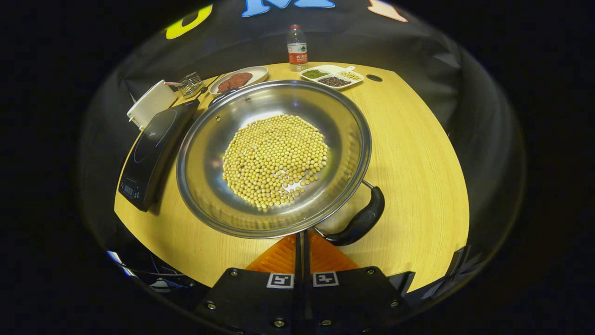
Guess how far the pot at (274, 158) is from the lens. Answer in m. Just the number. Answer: 0.204
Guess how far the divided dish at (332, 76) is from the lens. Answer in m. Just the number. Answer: 0.345
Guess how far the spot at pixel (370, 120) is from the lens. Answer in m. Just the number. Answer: 0.259
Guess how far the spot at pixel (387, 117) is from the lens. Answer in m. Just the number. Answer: 0.260
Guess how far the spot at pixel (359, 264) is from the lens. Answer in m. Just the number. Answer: 0.145
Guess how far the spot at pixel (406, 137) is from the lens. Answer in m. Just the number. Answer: 0.230
